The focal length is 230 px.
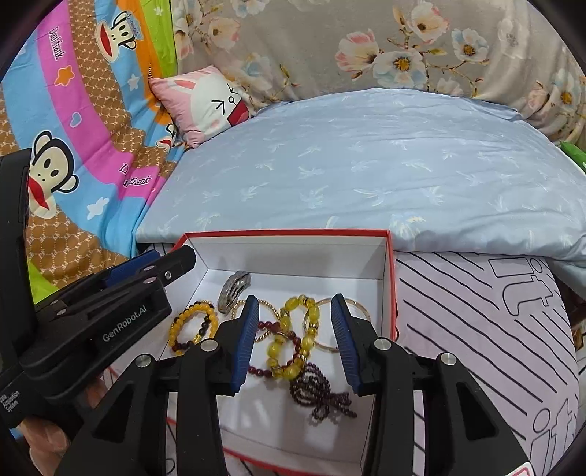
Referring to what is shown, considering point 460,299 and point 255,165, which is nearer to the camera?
point 460,299

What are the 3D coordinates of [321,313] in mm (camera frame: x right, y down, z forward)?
(25, 64, 207)

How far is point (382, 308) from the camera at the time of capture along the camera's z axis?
19.0 centimetres

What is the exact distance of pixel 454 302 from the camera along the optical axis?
0.17 metres

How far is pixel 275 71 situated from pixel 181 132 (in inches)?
18.12

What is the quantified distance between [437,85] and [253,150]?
31.45 inches

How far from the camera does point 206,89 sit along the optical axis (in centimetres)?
66.2

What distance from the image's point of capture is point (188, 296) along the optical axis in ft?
0.83

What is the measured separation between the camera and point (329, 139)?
0.45 meters

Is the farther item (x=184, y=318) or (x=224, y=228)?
(x=224, y=228)

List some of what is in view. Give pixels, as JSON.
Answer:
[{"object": "chunky yellow bracelet", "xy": [293, 337]}]

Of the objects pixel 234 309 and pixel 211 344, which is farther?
pixel 234 309

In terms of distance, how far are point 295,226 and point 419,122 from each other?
0.49 metres

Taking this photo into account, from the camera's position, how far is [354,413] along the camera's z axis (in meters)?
0.13

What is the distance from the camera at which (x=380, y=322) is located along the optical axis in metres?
0.18

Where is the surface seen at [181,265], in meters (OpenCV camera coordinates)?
(-0.077, 0.013, 0.141)

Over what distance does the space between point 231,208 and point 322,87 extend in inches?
30.71

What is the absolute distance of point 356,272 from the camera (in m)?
0.22
